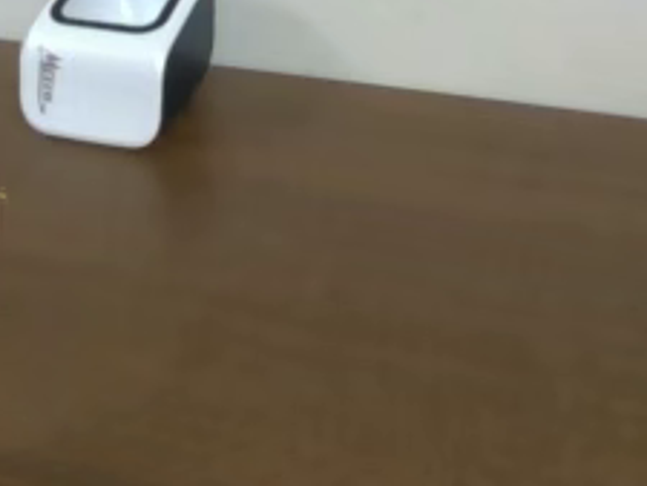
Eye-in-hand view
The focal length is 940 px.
The distance between the lens and the scanner @ 116,38 is 0.517 meters.
Between the spot at 335,248 and the spot at 513,409, the one more in the foreground is the spot at 513,409.
Comparing the spot at 150,418 and the spot at 582,145, the more distant object is the spot at 582,145.
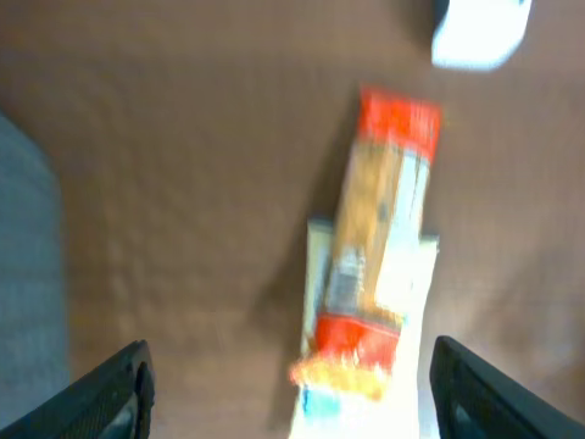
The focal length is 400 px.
The distance between the lens and the orange packet @ 378,238 is 0.391 meters.
Between the spot at 134,403 and the spot at 475,44, the one more in the foreground is the spot at 134,403.
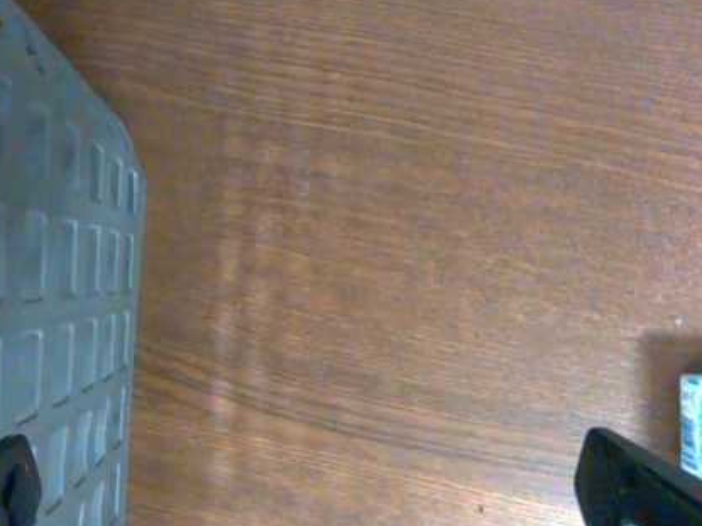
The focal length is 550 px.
The distance between the lens and the spot at 542,286 is 0.303 meters.
Between the spot at 12,340 and the spot at 613,421, the one more in the foreground is the spot at 12,340.
